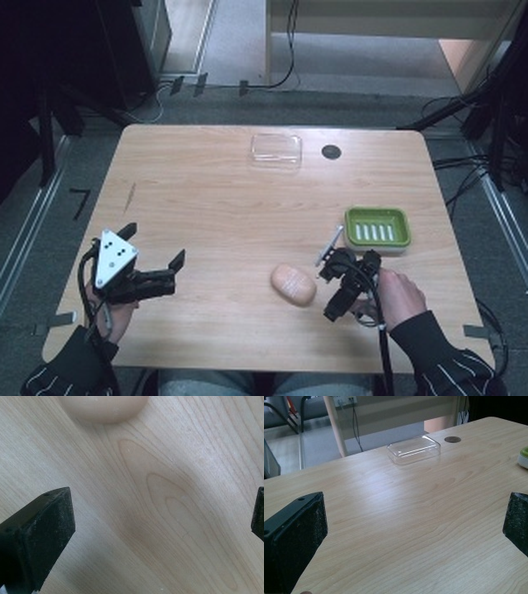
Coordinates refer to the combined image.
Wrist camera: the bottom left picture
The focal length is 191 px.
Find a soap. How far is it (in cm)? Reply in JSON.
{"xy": [102, 400], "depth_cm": 10.2}
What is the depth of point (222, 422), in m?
0.127
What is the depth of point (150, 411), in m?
0.123
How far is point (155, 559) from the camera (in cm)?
14.8
